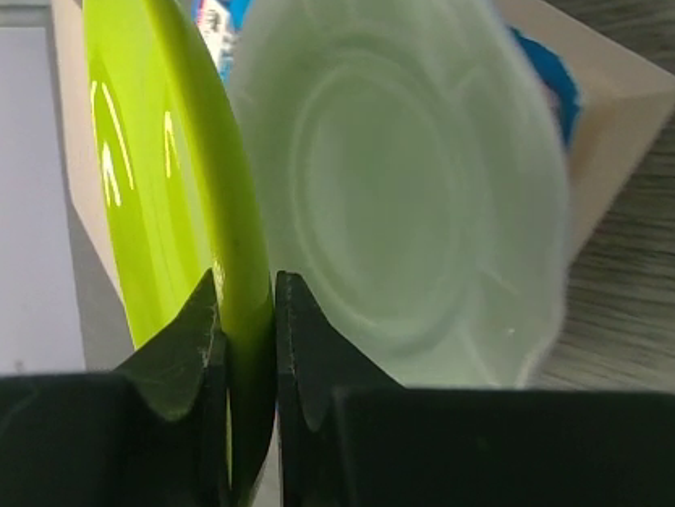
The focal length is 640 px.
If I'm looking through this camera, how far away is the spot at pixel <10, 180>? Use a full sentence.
The depth of the spot at pixel <10, 180> is 64.9 cm.
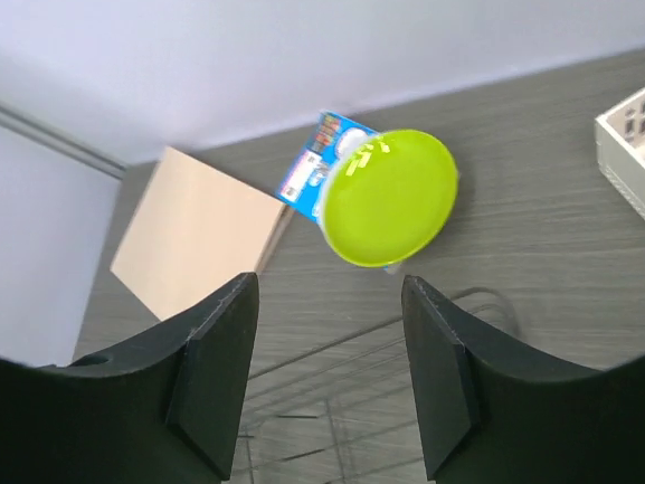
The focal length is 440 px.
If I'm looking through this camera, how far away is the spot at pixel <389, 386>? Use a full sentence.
The depth of the spot at pixel <389, 386> is 43.4 cm.
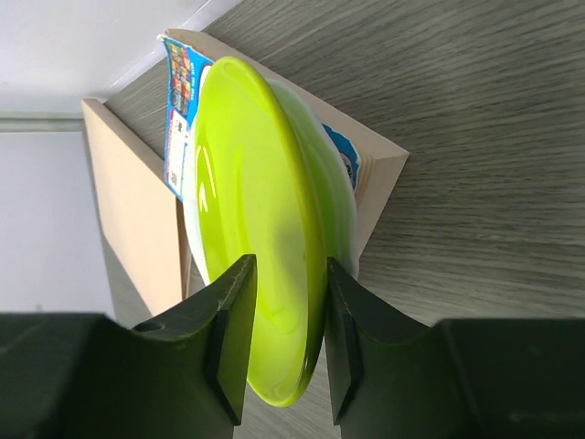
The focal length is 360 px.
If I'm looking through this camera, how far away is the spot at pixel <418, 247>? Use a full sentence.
The depth of the spot at pixel <418, 247> is 16.7 cm.
